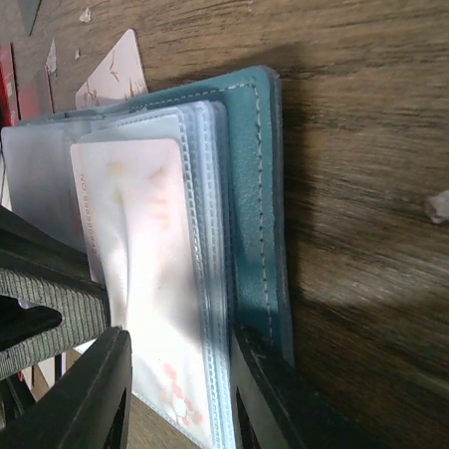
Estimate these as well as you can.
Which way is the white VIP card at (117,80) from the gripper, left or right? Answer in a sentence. Compared with the jaws, the white VIP card at (117,80) is off to the left.
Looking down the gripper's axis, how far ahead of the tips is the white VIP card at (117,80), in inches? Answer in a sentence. In the pointing direction, the distance still to close between the jaws and the white VIP card at (117,80) is 2.8 inches.
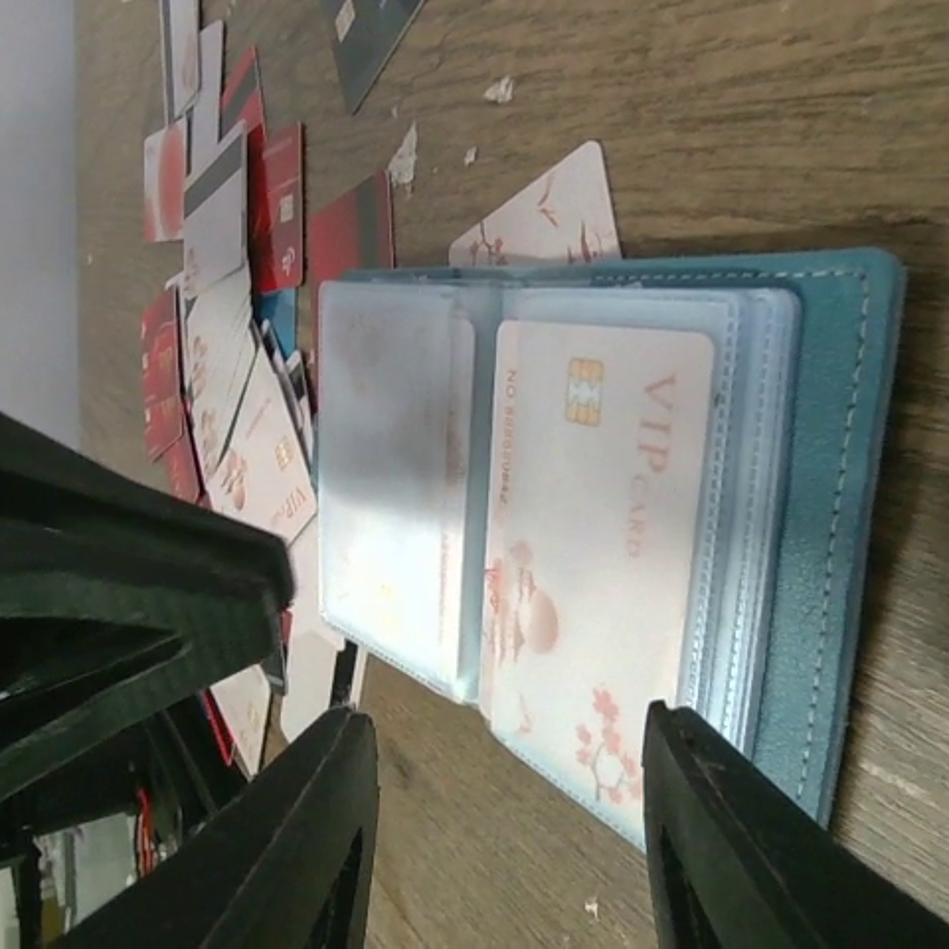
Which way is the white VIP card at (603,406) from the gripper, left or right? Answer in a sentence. Compared with the jaws, the white VIP card at (603,406) is off to the right.
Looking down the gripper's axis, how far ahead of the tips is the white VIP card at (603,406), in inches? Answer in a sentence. In the pointing direction, the distance still to close between the jaws and the white VIP card at (603,406) is 2.1 inches.
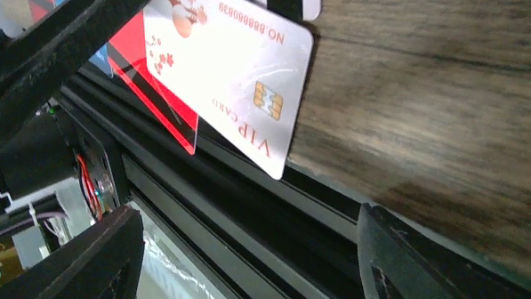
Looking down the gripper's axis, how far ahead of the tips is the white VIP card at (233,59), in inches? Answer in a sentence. In the pointing direction, the distance still to close between the jaws and the white VIP card at (233,59) is 1.4 inches.
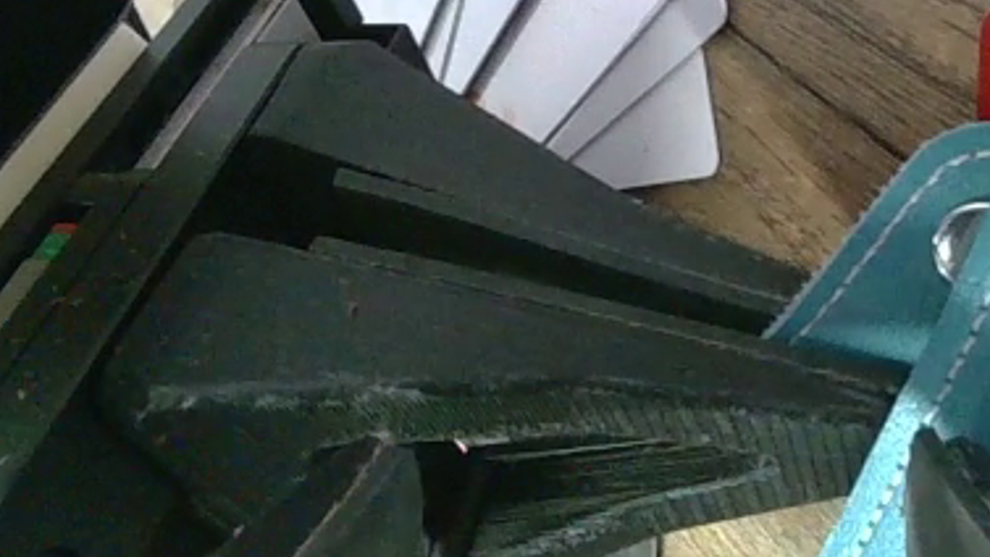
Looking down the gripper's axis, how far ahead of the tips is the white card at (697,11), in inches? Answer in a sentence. In the pointing direction, the distance still to close between the jaws and the white card at (697,11) is 2.6 inches.
